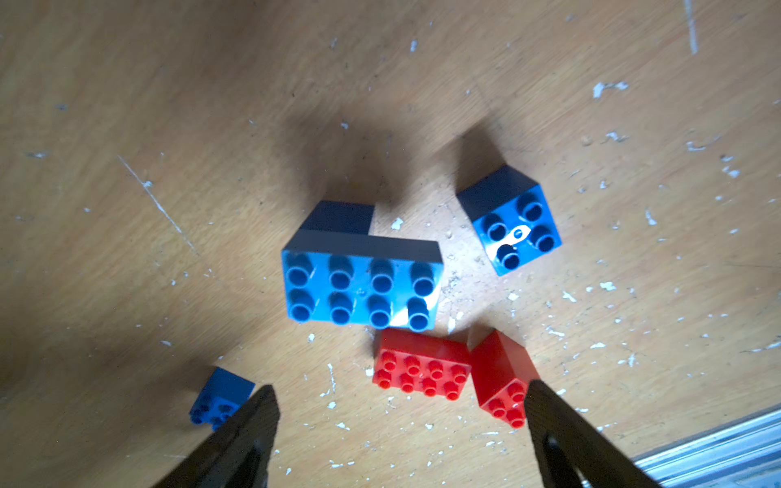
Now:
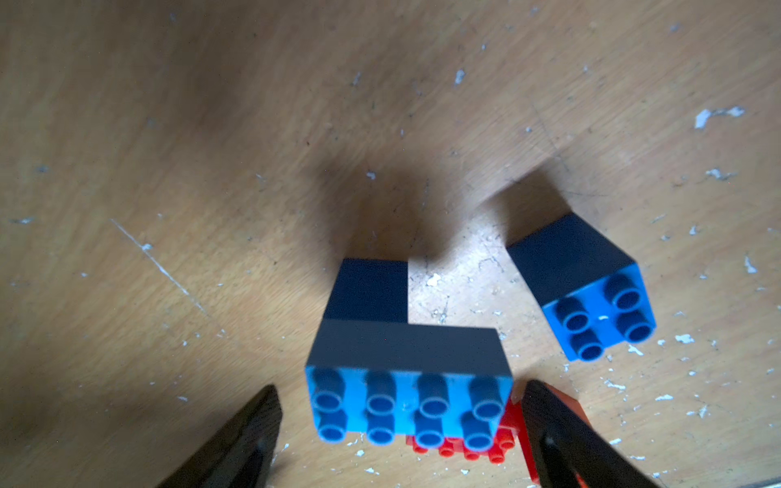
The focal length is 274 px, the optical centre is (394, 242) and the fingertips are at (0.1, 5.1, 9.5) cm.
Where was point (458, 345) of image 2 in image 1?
[405, 246]
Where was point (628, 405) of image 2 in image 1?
[568, 353]
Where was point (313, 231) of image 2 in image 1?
[295, 174]
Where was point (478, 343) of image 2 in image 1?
[421, 247]
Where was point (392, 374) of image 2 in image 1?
[350, 258]
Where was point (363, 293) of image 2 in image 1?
[334, 216]
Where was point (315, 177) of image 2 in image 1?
[297, 125]
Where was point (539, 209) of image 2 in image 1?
[481, 161]
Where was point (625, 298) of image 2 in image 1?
[532, 211]
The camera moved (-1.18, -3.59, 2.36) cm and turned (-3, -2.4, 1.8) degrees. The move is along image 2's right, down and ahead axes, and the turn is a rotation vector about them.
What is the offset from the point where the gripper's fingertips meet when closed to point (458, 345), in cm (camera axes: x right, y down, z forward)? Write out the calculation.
Same point in image 1: (405, 246)
Lens distortion: small
With the camera's turn undone = (405, 246) rotated by (3, 2.4, -1.8) degrees = (416, 231)
Parallax in y = 231 − 345 = -114 px
Pixels from centre = 231 − 242 = -11 px
Depth = (focal length × move down − pixels from centre × move ahead) / parallax = (274 × (-3.59) − (-11) × 2.36) / (-114) = (-983.66 − (-25.96)) / (-114) = -957.7 / (-114) = 8.4 cm
Right of the camera ≈ 1.9 cm
Down from the camera ≈ 3.0 cm
Offset = (right, down, depth) − fingertips = (1.9, 3.0, 8.4) − (0.1, 5.1, 9.5) = (1.8, -2.1, -1.1) cm
Between the fingers? no
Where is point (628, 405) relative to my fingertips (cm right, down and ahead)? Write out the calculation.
Same point in image 1: (568, 353)
Lens distortion: small
With the camera's turn undone = (568, 353) rotated by (3, 2.4, -1.8) degrees = (584, 334)
Parallax in y = 334 − 405 = -71 px
Pixels from centre = 334 − 242 = 92 px
Depth = (focal length × move down − pixels from centre × move ahead) / parallax = (274 × (-3.59) − 92 × 2.36) / (-71) = (-983.66 − 217.12) / (-71) = -1200.78 / (-71) = 16.9 cm
Right of the camera ≈ 14.4 cm
Down from the camera ≈ 9.5 cm
Offset = (right, down, depth) − fingertips = (14.4, 9.5, 16.9) − (0.1, 5.1, 9.5) = (14.3, 4.4, 7.4) cm
Between the fingers? no
